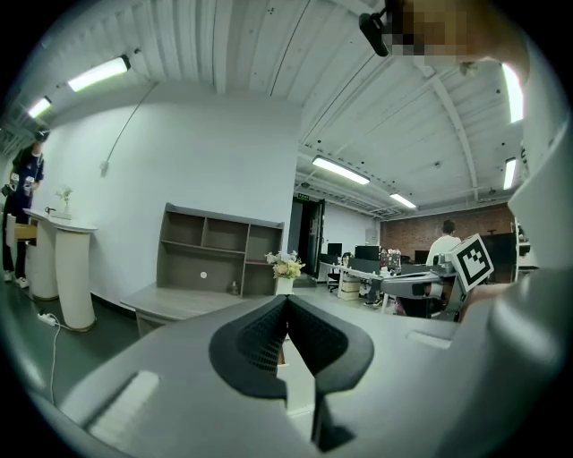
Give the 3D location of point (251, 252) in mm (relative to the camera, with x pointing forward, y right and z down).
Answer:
(1038, -285, 193)

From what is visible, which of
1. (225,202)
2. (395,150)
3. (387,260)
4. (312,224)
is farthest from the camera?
(312,224)

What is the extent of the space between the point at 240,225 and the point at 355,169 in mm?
2808

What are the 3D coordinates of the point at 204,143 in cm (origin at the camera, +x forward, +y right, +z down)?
(98.0, -73.6, -75.7)

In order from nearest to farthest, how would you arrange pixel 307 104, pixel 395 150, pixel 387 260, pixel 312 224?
pixel 307 104 → pixel 395 150 → pixel 387 260 → pixel 312 224

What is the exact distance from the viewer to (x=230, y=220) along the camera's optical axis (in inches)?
35.63

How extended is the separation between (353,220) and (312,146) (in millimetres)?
3331

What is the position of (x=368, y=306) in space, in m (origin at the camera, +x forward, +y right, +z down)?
(2.376, 1.715, 1.656)

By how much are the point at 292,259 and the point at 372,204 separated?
4221 mm

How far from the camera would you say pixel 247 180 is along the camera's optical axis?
3.570ft

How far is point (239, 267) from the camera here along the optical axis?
0.997 metres

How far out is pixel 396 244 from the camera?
4361 mm

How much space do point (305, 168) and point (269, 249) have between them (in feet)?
7.947

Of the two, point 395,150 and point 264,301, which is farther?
point 395,150

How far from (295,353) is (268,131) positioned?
5.526 ft

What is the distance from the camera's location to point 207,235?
909 millimetres

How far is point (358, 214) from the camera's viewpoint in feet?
15.597

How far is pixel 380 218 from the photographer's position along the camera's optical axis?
510.5 cm

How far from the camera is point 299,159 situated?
260.4 centimetres

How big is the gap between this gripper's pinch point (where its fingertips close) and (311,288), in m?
4.039

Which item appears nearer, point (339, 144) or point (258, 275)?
point (258, 275)

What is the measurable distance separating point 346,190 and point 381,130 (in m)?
1.999

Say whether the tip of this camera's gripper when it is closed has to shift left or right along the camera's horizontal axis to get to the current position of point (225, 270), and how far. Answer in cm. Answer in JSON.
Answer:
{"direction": "left", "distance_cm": 48.3}

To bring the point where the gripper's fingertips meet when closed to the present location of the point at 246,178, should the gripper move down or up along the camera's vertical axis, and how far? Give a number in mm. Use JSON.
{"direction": "up", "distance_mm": 479}

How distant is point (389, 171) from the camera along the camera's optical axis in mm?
2411

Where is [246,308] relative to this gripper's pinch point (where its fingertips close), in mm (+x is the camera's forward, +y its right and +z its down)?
(-28, -35, 1)

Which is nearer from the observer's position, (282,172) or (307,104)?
(282,172)
